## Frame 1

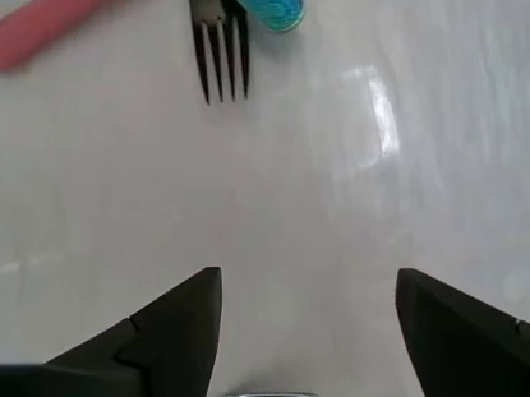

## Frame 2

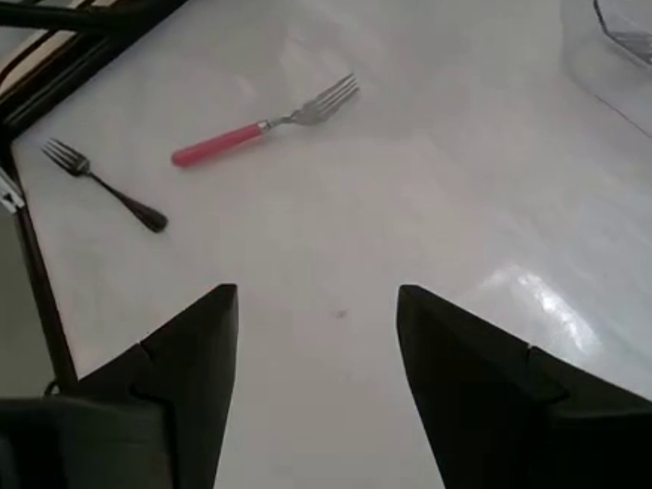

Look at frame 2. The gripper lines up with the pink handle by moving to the left.
